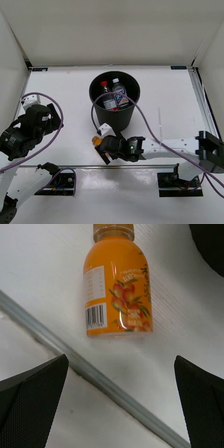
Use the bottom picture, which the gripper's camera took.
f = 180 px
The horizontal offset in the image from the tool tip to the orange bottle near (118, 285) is 0.002 m left.
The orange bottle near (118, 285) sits 0.146 m from the camera.
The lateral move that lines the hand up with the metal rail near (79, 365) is 0.055 m left.
